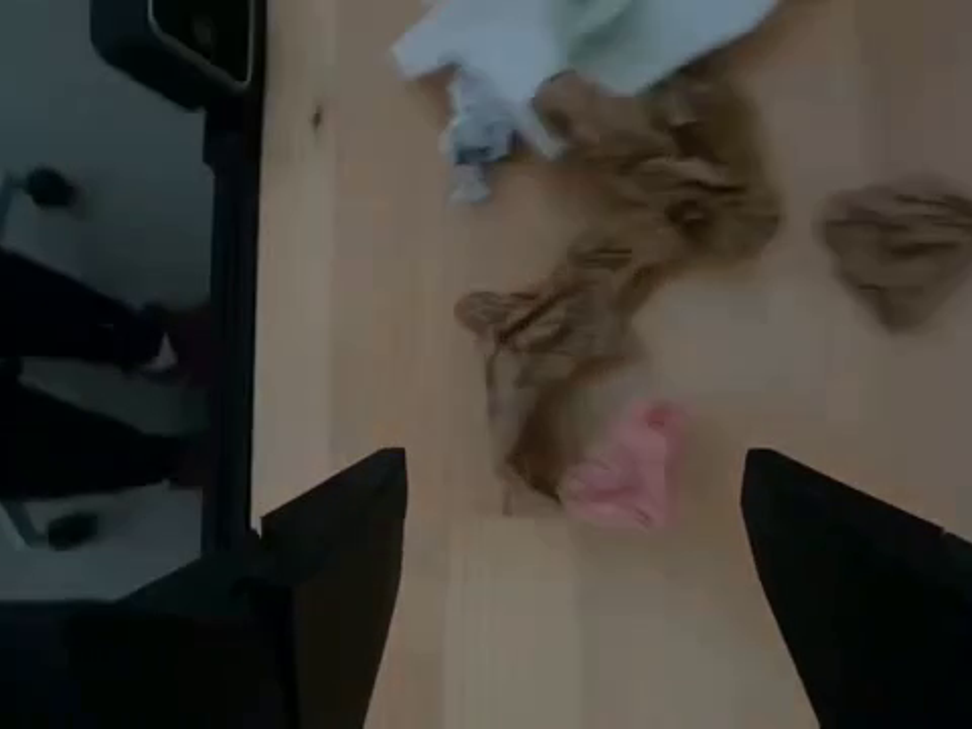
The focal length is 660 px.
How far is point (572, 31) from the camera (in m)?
0.189
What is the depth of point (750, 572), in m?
0.180
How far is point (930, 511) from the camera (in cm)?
17.0
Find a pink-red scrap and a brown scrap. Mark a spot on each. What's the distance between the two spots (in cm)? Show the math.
Pink-red scrap: pixel (630, 470), depth ≈ 18.4 cm
Brown scrap: pixel (551, 347), depth ≈ 20.3 cm
Gap in the image plane ≈ 4.1 cm
Depth gap = 20.3 - 18.4 = 1.9 cm
Straight-line distance = √(gap in the image plane² + depth gap²) = √(4.1² + 1.9²) = 4.5 cm
